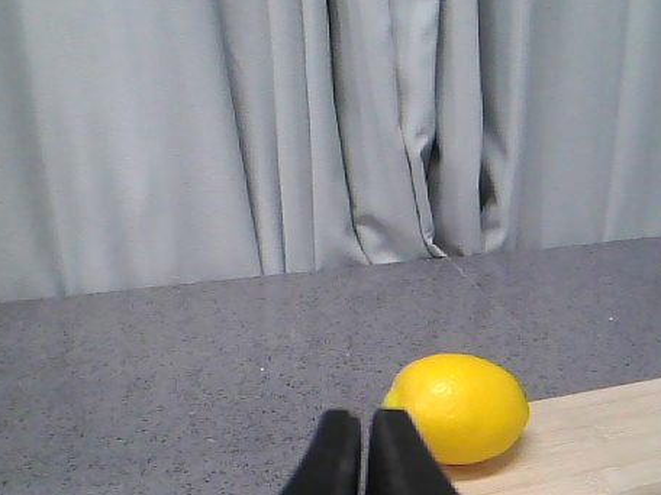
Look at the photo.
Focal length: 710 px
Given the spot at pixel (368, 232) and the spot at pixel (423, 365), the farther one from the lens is the spot at pixel (368, 232).
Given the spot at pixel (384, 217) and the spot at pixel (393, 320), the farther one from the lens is the spot at pixel (384, 217).
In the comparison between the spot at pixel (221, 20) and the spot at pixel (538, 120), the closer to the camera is the spot at pixel (221, 20).
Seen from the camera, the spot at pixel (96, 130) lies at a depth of 697 millimeters.
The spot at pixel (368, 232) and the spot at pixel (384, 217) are 28 millimeters apart.
